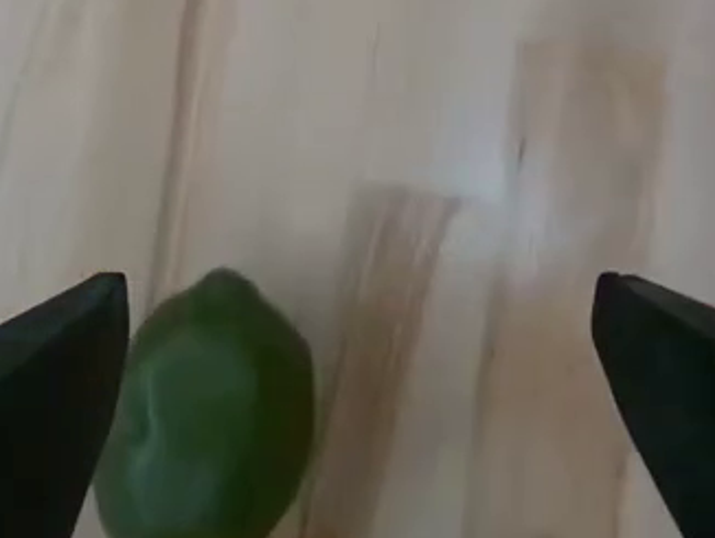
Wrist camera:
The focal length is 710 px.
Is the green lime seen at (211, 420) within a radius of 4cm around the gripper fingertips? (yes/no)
No.
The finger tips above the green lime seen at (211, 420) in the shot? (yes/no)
Yes.
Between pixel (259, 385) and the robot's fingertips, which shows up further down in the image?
Pixel (259, 385).
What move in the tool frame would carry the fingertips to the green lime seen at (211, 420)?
Left: 3.1cm; down: 5.5cm; forward: 4.0cm.
